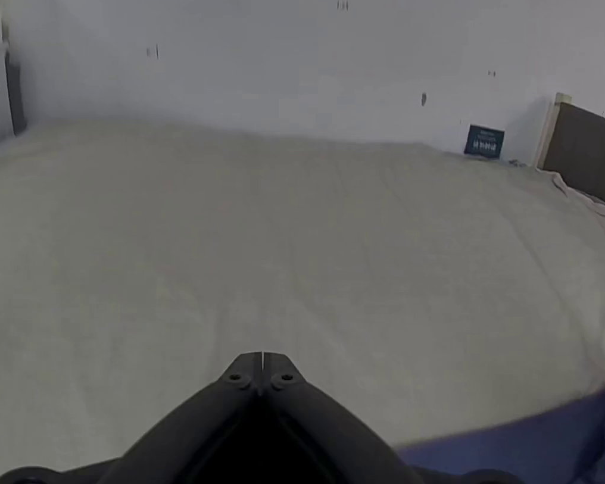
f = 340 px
farther from camera (the point at [521, 310] vs the point at [415, 164]) ... The point at [415, 164]
the point at [42, 189] distance to camera ... 55cm
the point at [102, 87]–the point at [42, 189] distance ... 69cm
nearer item, the point at [510, 305] vs the point at [307, 21] ... The point at [510, 305]
camera-to-point at [447, 158] distance ... 106cm
depth of the point at [102, 87] ... 101cm
